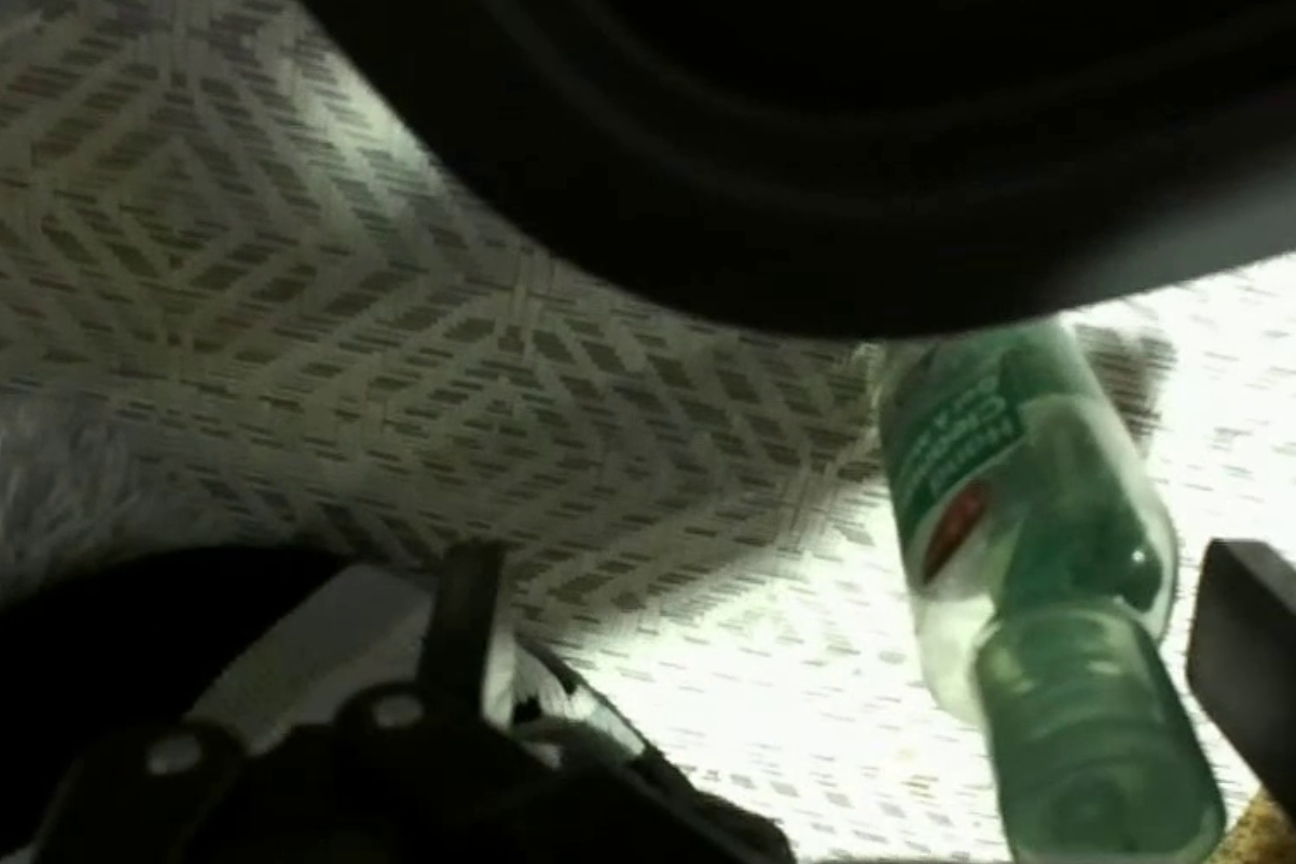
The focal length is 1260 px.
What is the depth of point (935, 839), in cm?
29.8
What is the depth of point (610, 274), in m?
0.120
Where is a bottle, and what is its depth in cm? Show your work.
Position in the image: (1040, 551)
Endpoints: (917, 629), (1172, 581)
Apparent span = sqrt((1172 - 917)**2 + (629 - 581)**2) = 259 px
True span ~ 3.2 cm
Distance = focal length * true span / apparent span = 1260 * 3.2 / 259 = 15.6 cm
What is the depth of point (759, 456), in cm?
24.6
